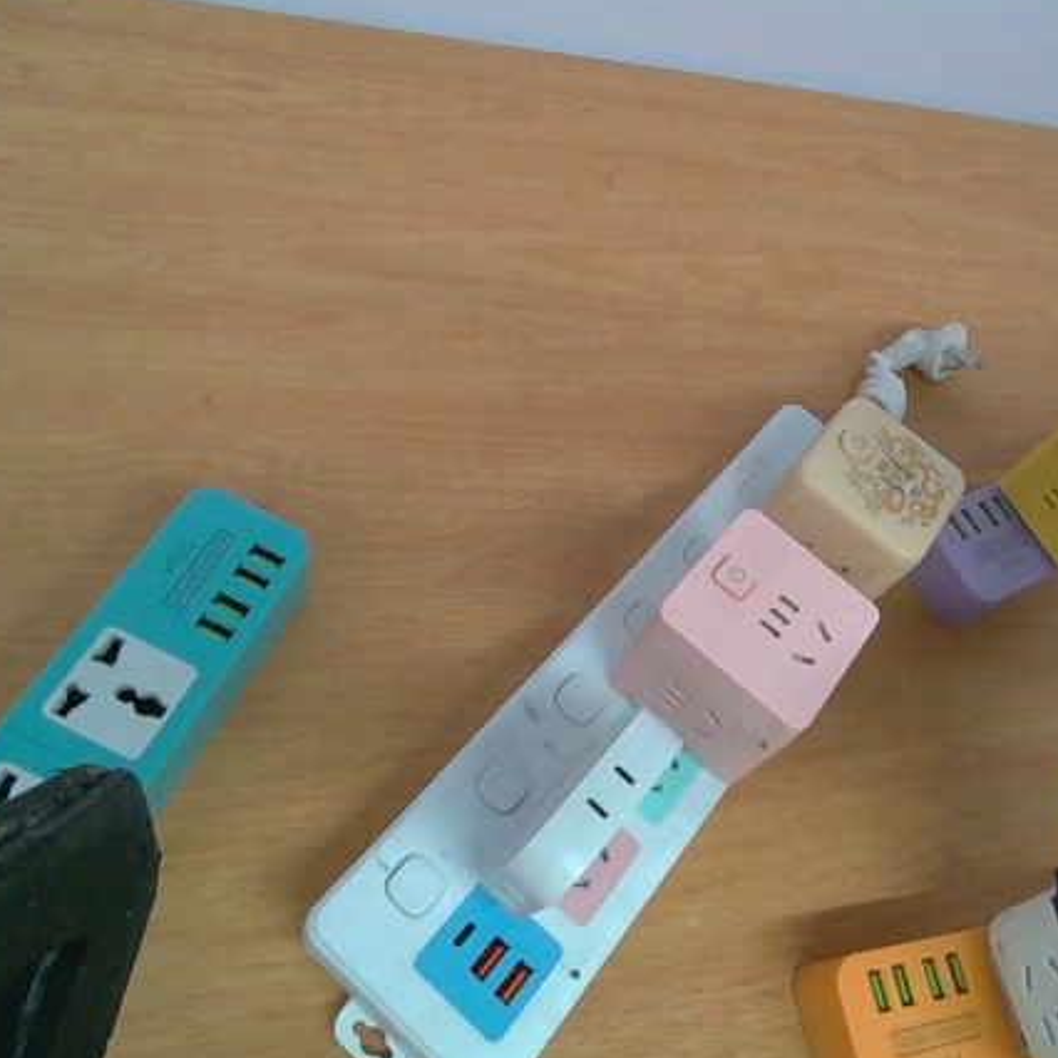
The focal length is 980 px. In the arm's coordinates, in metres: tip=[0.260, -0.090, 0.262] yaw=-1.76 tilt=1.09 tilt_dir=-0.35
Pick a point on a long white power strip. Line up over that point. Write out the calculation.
Long white power strip: pixel (463, 984)
Where the gripper would land: (365, 1045)
Offset right in the picture ≈ 0.025 m
Offset up in the picture ≈ 0.015 m
Picture right, in the arm's axes = (cos(yaw), sin(yaw)) = (cos(-1.76), sin(-1.76)) = (-0.188, -0.982)
Picture up, in the arm's axes = (-sin(yaw), cos(yaw)) = (0.982, -0.188)
Move = offset right × picture right + offset up × picture up = 0.025 × (-0.188, -0.982) + 0.015 × (0.982, -0.188) = (0.010, -0.027) m
New position = tip + move = (0.260, -0.090) + (0.010, -0.027) = (0.270, -0.117) m
Length of the move = √(0.010² + (-0.027)²) = 0.029 m
Lined up already (within 0.02 m)? 0.029 ≥ 0.02, so no
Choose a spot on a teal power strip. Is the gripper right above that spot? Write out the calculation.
Teal power strip: pixel (152, 669)
Where the gripper would land: (365, 1045)
Offset right in the picture ≈ -0.084 m
Offset up in the picture ≈ 0.099 m
Picture right, in the arm's axes = (cos(yaw), sin(yaw)) = (cos(-1.76), sin(-1.76)) = (-0.188, -0.982)
Picture up, in the arm's axes = (-sin(yaw), cos(yaw)) = (0.982, -0.188)
Move = offset right × picture right + offset up × picture up = -0.084 × (-0.188, -0.982) + 0.099 × (0.982, -0.188) = (0.113, 0.064) m
New position = tip + move = (0.260, -0.090) + (0.113, 0.064) = (0.373, -0.026) m
Length of the move = √(0.113² + 0.064²) = 0.130 m
Lined up (within 0.02 m)? 0.130 ≥ 0.02, so no
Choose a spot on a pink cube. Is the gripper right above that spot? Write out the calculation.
Pink cube: pixel (748, 644)
Where the gripper would land: (365, 1045)
Offset right in the picture ≈ 0.096 m
Offset up in the picture ≈ 0.107 m
Picture right, in the arm's axes = (cos(yaw), sin(yaw)) = (cos(-1.76), sin(-1.76)) = (-0.188, -0.982)
Picture up, in the arm's axes = (-sin(yaw), cos(yaw)) = (0.982, -0.188)
Move = offset right × picture right + offset up × picture up = 0.096 × (-0.188, -0.982) + 0.107 × (0.982, -0.188) = (0.087, -0.114) m
New position = tip + move = (0.260, -0.090) + (0.087, -0.114) = (0.347, -0.204) m
Length of the move = √(0.087² + (-0.114)²) = 0.143 m
Lined up (within 0.02 m)? 0.143 ≥ 0.02, so no
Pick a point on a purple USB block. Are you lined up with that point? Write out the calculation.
Purple USB block: pixel (987, 557)
Where the gripper would land: (365, 1045)
Offset right in the picture ≈ 0.241 m
Offset up in the picture ≈ 0.195 m
Picture right, in the arm's axes = (cos(yaw), sin(yaw)) = (cos(-1.76), sin(-1.76)) = (-0.188, -0.982)
Picture up, in the arm's axes = (-sin(yaw), cos(yaw)) = (0.982, -0.188)
Move = offset right × picture right + offset up × picture up = 0.241 × (-0.188, -0.982) + 0.195 × (0.982, -0.188) = (0.146, -0.273) m
New position = tip + move = (0.260, -0.090) + (0.146, -0.273) = (0.406, -0.363) m
Length of the move = √(0.146² + (-0.273)²) = 0.310 m
Lined up (within 0.02 m)? 0.310 ≥ 0.02, so no
